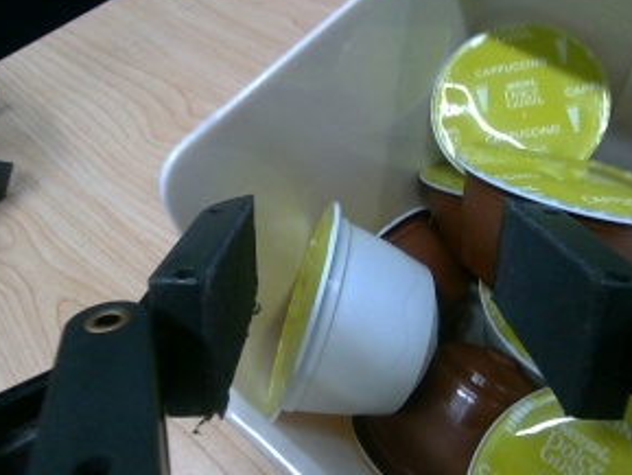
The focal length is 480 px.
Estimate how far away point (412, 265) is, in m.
0.111
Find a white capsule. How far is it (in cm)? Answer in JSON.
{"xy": [359, 314], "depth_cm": 9.7}
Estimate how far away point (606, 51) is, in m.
0.145
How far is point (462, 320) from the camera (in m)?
0.134
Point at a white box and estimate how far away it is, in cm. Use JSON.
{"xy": [305, 114], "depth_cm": 11.7}
